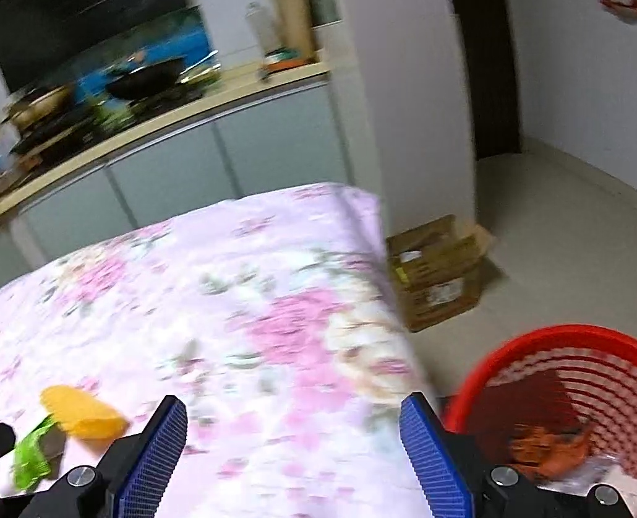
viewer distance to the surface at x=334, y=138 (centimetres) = 122.3
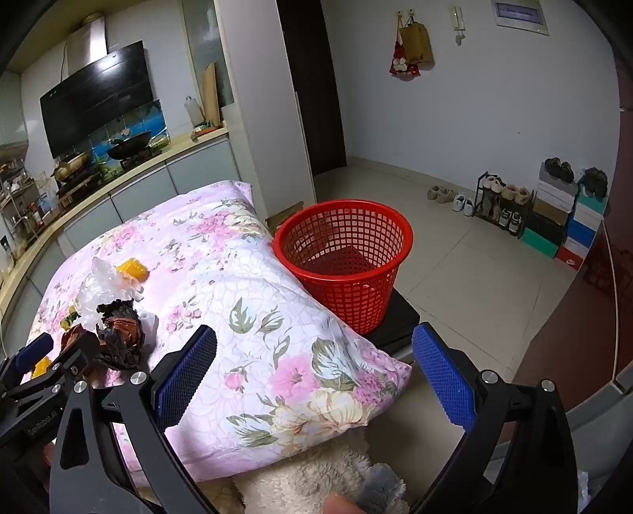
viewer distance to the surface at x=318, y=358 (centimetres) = 19.5
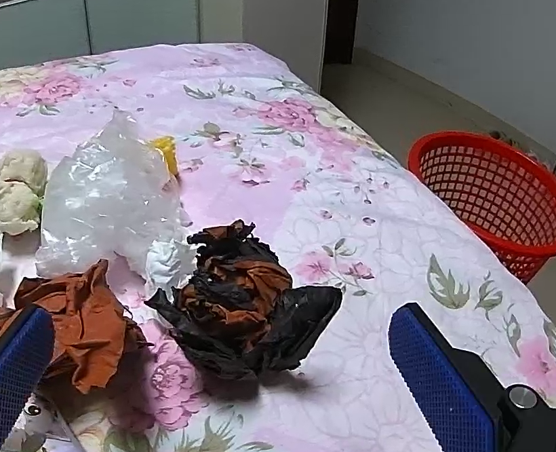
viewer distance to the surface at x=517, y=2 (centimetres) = 155.8
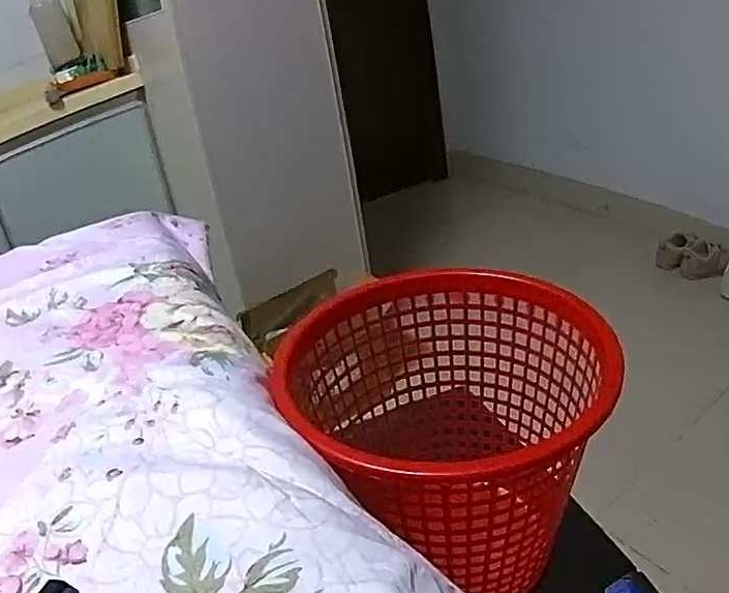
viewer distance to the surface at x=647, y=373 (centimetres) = 136.0
